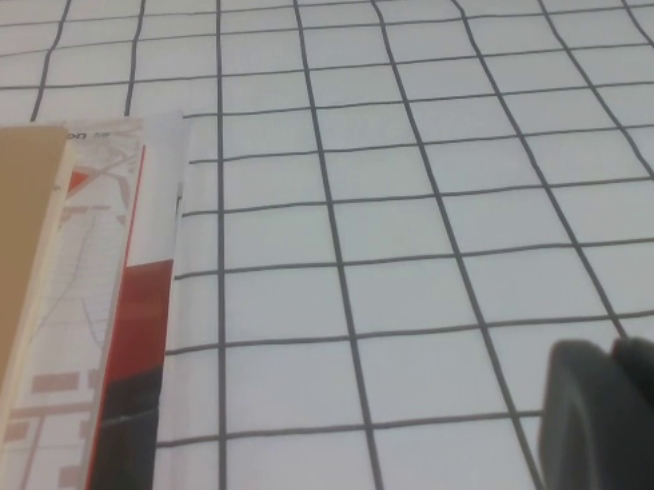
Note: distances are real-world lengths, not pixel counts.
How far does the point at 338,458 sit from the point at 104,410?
0.08m

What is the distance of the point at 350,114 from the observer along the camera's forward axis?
393 millimetres

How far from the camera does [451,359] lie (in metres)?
0.28

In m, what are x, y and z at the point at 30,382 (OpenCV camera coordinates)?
(-0.094, 0.044, 0.253)

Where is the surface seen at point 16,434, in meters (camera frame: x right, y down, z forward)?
(-0.093, 0.057, 0.239)

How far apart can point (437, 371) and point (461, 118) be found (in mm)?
157

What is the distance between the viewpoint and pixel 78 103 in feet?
1.32

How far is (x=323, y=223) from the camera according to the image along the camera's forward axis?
13.06 inches

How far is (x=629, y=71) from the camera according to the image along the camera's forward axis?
1.368 ft

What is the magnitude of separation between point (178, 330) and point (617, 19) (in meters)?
0.32

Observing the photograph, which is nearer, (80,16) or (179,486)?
(179,486)

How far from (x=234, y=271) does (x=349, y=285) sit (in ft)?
0.15

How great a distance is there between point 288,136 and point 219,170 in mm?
40

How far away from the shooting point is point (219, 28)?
0.46 meters

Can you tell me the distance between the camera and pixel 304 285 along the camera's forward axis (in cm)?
30.5

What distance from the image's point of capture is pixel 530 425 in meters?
0.26

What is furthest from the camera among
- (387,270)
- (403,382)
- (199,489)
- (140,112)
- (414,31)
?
(414,31)

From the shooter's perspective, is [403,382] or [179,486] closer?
[179,486]

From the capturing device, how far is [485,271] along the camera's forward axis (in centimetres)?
31.0

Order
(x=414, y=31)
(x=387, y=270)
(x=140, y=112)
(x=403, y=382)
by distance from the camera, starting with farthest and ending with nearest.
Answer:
1. (x=414, y=31)
2. (x=140, y=112)
3. (x=387, y=270)
4. (x=403, y=382)

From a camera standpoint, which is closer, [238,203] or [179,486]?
[179,486]

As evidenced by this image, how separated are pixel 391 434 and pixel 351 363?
3.1cm

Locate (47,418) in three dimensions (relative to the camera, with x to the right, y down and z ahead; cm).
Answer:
(-8.5, 5.3, 24.5)
